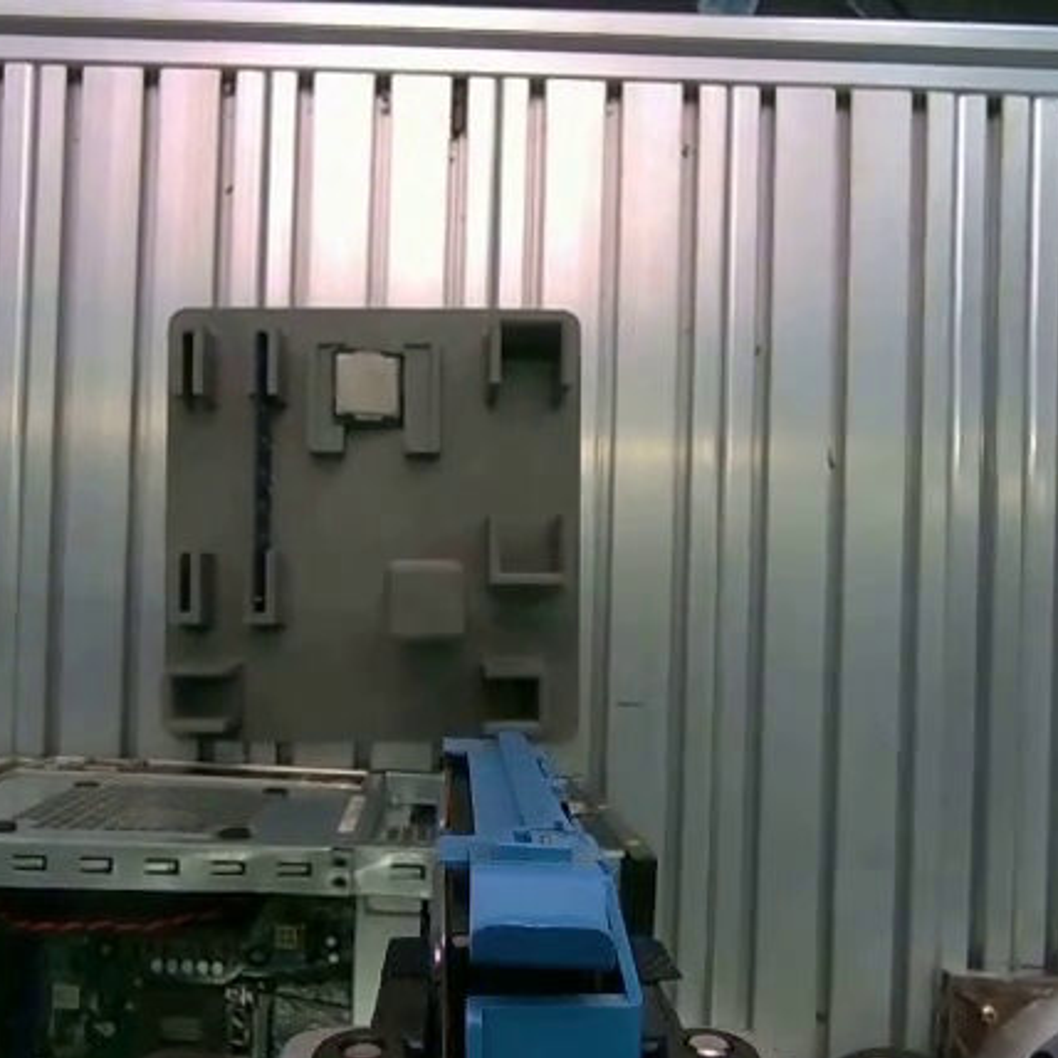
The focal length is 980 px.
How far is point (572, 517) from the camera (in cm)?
49.2
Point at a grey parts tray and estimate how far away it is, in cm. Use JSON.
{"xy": [372, 535], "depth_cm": 49.1}
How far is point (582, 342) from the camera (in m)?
0.502
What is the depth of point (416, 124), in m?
0.503
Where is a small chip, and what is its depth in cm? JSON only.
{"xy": [367, 386], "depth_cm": 48.3}
